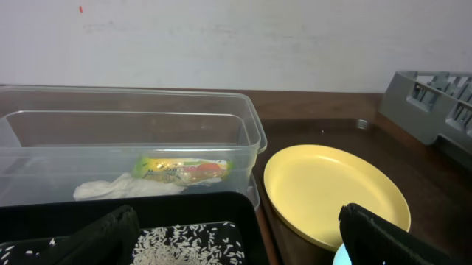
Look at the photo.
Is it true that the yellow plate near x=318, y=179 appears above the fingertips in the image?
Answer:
Yep.
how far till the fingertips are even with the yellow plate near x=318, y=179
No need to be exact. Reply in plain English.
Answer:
To be level with the yellow plate near x=318, y=179, the gripper must still advance 21 cm.
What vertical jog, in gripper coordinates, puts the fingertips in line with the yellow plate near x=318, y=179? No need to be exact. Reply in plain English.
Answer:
In the end effector's frame, the vertical correction needed to align with the yellow plate near x=318, y=179 is 14 cm down.
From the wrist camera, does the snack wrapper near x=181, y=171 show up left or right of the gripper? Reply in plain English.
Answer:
In the photo, the snack wrapper near x=181, y=171 is found to the left of the gripper.
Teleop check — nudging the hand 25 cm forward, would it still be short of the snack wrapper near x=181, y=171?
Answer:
Nope.
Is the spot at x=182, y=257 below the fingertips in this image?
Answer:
Yep.
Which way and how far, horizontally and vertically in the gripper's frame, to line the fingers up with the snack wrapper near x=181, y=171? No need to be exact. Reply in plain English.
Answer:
In gripper coordinates, pointing the fingers straight at the snack wrapper near x=181, y=171 calls for a shift of 7 cm left and 10 cm down.
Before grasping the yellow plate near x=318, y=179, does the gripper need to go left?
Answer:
Nope.
